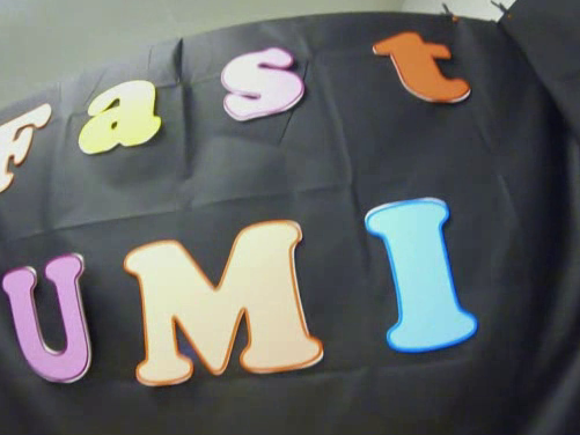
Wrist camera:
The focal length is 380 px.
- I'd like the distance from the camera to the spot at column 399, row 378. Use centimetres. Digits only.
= 58.0
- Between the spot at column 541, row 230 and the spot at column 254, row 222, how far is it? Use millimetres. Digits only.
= 590
